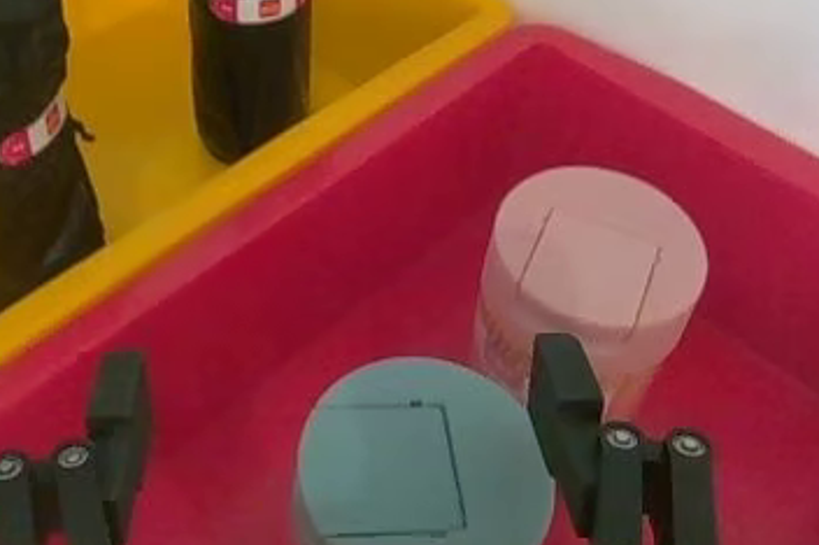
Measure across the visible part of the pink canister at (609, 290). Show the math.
True size ≈ 4.7 cm
Edge pixels: (485, 266), (695, 308)
Apparent size = √((695 − 485)² + (308 − 266)²) = 214 px
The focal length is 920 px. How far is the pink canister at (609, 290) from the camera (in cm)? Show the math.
Depth = focal length × true size ÷ apparent size = 920 × 4.7 ÷ 214 = 20.2 cm
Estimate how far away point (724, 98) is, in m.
0.27
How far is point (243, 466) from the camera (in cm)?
25.7
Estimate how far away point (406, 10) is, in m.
0.33
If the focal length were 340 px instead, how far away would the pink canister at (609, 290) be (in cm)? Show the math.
Depth = focal length × true size ÷ apparent size = 340 × 4.7 ÷ 214 = 7.5 cm
